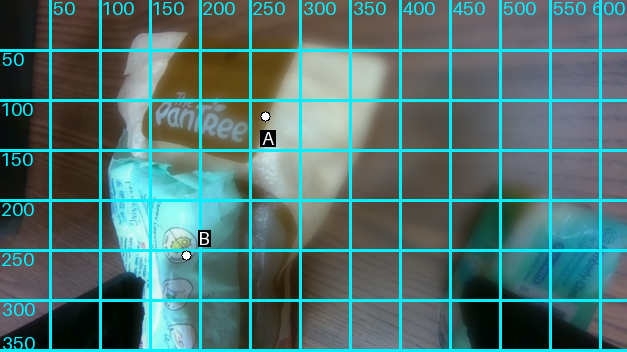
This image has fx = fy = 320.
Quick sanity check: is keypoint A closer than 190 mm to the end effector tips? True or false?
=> true
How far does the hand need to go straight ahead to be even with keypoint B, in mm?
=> About 16 mm, forward only.
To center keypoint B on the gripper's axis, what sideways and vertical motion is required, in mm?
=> 43 mm left and 0 mm up, then it's aligned.
